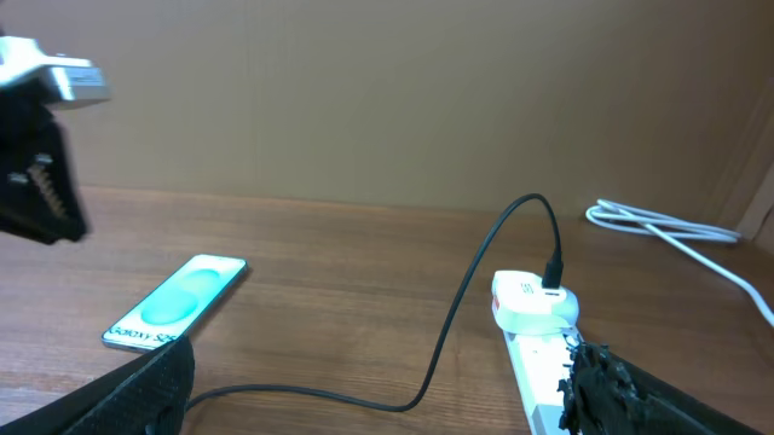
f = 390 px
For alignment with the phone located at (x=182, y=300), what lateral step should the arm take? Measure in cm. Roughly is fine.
20cm to the left, roughly.
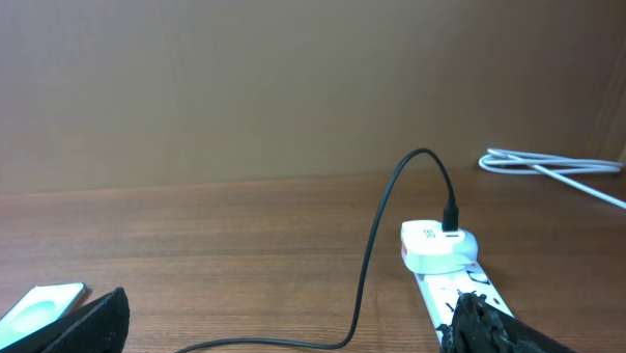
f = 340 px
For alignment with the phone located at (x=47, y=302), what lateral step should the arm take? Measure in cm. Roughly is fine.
27cm to the left, roughly.
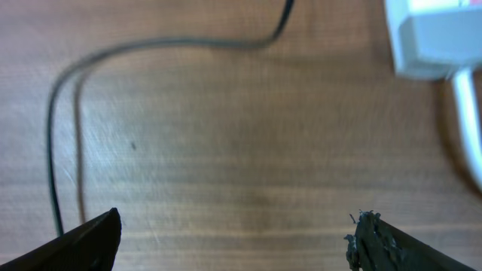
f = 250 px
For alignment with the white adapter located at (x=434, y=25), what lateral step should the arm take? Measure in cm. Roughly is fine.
11cm to the right, roughly.
